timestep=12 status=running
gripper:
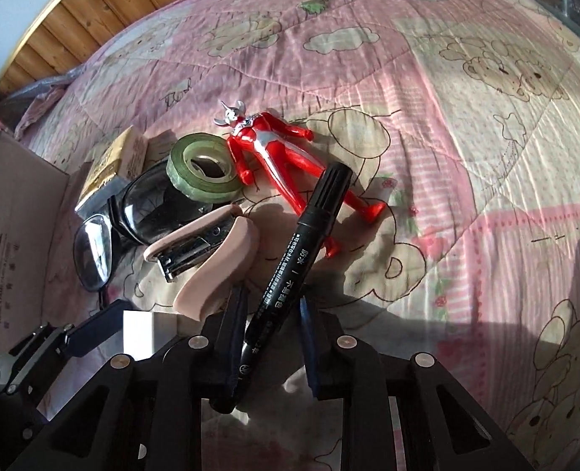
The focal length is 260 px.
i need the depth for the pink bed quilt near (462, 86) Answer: It's about 13.7 cm away.
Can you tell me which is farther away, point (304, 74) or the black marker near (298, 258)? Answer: Point (304, 74), it's more distant.
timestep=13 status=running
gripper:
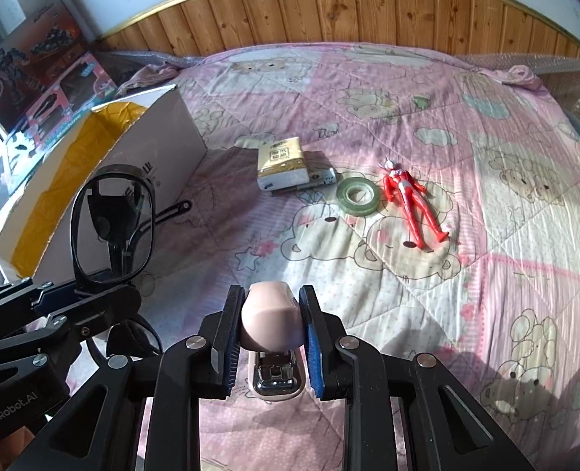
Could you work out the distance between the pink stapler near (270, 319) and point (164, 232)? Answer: 25.4 cm
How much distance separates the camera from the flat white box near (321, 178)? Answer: Maybe 28.9 cm.
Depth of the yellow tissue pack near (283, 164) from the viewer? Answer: About 27.3 cm.
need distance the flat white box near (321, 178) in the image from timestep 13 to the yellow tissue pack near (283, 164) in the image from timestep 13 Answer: About 4.7 cm apart.
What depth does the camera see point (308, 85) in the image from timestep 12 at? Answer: 16.8 cm.
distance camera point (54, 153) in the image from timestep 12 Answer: I'd say 27.7 cm.
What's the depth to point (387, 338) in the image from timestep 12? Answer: About 10.8 cm from the camera.
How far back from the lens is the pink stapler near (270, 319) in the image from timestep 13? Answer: It's about 9.3 cm away.
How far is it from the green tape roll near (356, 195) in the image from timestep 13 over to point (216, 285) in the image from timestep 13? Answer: 17.9 cm
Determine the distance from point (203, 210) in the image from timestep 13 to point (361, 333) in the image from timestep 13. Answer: Best guess: 22.5 cm.
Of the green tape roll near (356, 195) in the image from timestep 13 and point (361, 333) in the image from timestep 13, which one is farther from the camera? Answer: The green tape roll near (356, 195) in the image from timestep 13 sits farther back.
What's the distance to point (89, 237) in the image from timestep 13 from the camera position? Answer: The camera is 20.3 cm from point (89, 237) in the image from timestep 13.
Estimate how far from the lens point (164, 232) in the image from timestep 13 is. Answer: Somewhere near 29.6 cm.
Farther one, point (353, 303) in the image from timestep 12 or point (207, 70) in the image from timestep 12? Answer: That would be point (207, 70) in the image from timestep 12.
